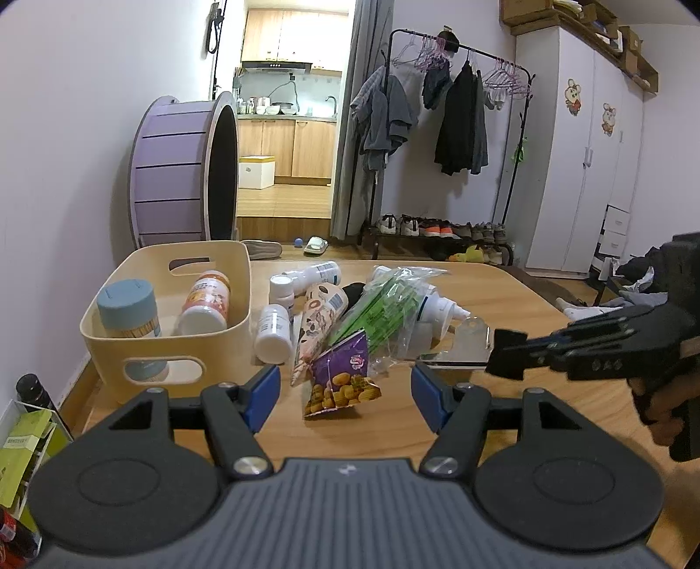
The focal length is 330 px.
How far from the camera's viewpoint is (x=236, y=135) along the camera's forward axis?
1.43m

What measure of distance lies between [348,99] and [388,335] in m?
1.94

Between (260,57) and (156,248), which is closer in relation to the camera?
(156,248)

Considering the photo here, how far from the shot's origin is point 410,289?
11.69 inches

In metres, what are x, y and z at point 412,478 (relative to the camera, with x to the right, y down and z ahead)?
(0.013, 0.036, 0.055)

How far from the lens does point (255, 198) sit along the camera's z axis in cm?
258.4

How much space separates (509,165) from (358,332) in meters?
2.32

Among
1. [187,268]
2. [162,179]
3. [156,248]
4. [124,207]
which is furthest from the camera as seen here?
[124,207]

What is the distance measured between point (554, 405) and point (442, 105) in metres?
2.21

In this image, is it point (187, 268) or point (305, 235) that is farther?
point (305, 235)

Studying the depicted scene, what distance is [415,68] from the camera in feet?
5.58

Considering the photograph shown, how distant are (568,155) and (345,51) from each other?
5.576ft

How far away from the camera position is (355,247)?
2180 mm

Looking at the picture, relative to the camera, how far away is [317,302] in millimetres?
321

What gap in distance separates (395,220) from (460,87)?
915 mm

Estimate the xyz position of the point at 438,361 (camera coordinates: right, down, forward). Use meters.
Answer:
(0.081, 0.060, 0.275)

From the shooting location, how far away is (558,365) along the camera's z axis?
18.1 cm

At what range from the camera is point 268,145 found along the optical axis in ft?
10.53

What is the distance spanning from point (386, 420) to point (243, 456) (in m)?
0.19

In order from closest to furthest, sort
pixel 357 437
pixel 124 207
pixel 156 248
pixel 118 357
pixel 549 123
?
1. pixel 118 357
2. pixel 357 437
3. pixel 156 248
4. pixel 124 207
5. pixel 549 123

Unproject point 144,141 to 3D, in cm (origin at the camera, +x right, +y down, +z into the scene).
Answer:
(-67.0, -50.6, 84.3)

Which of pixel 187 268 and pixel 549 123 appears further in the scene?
pixel 549 123

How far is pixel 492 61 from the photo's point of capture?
1603 millimetres
